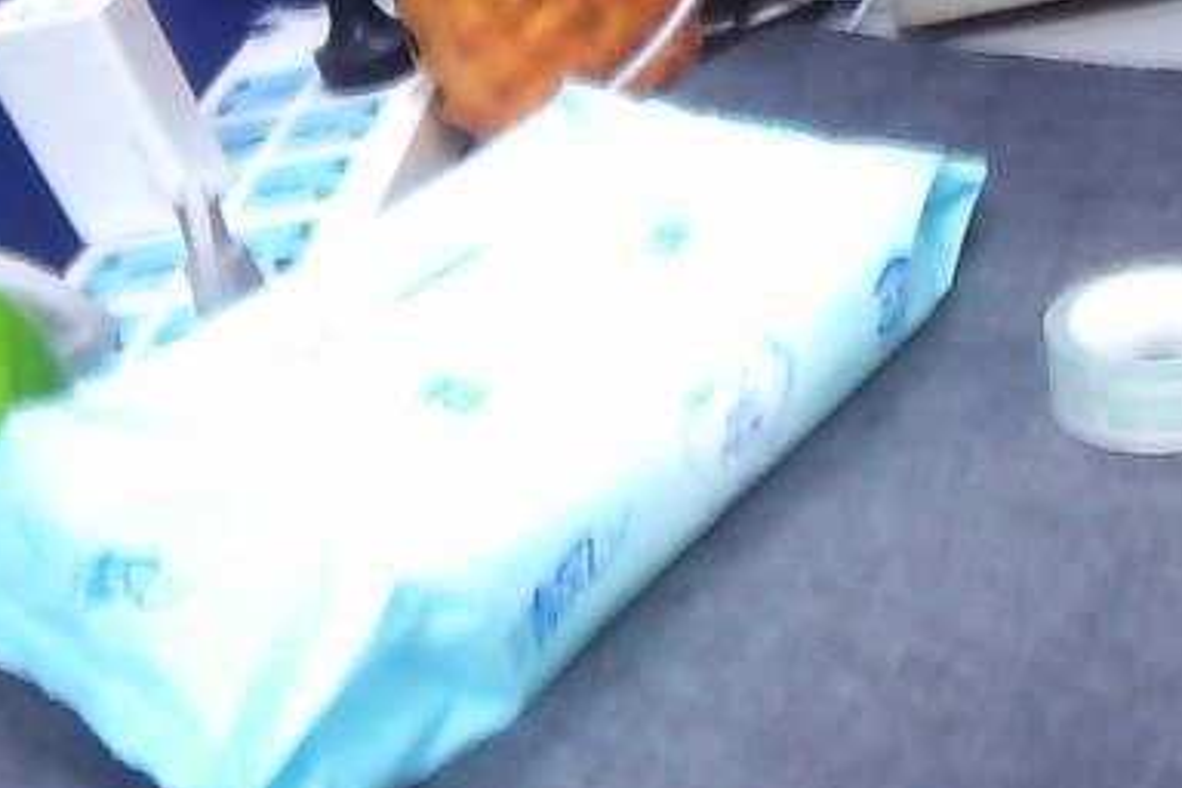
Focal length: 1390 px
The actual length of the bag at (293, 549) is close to 225 mm.
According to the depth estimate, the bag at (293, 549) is 238 mm from the camera.
